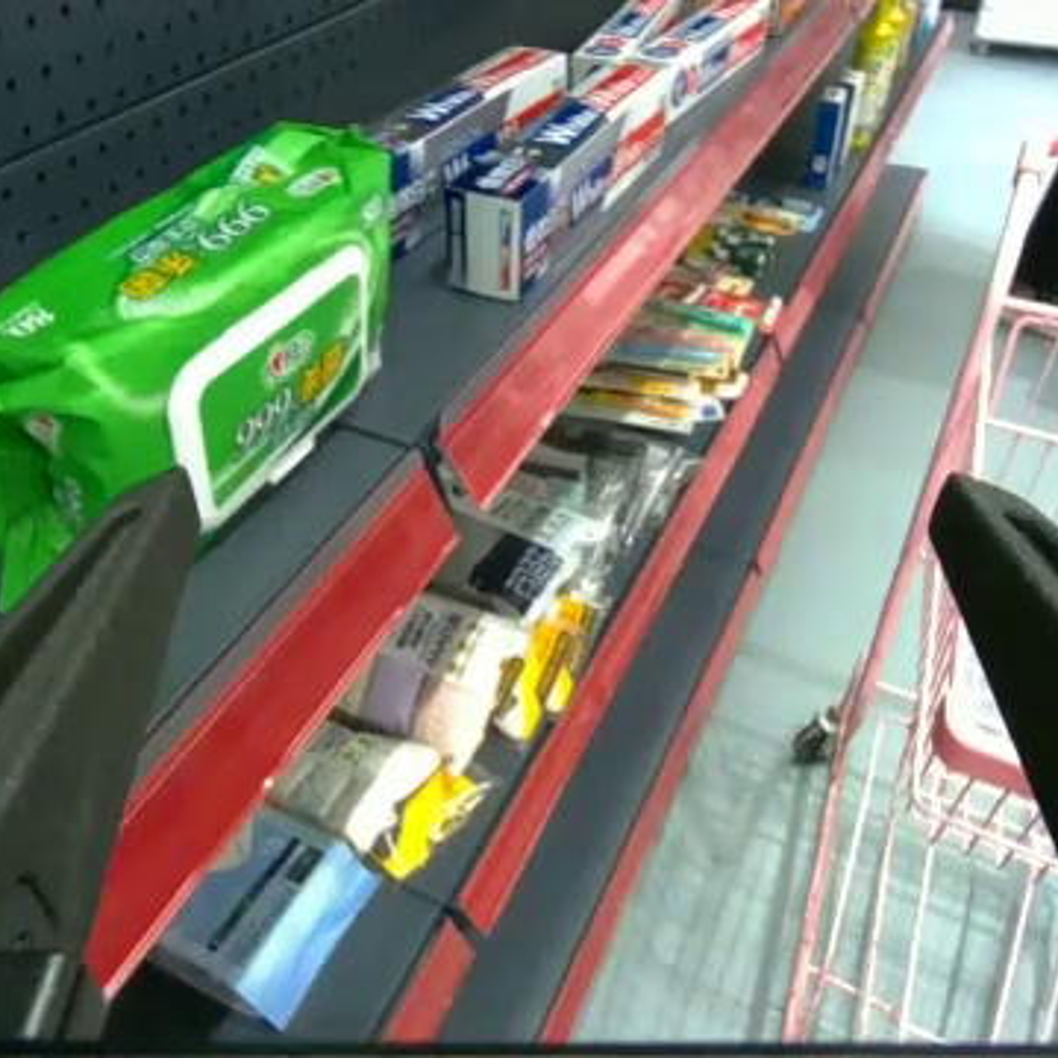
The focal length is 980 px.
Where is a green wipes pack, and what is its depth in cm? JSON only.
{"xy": [168, 351], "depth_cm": 31.4}
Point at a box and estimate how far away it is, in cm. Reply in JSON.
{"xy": [530, 192], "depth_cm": 48.7}
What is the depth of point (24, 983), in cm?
6.6
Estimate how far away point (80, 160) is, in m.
0.618
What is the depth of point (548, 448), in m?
1.006
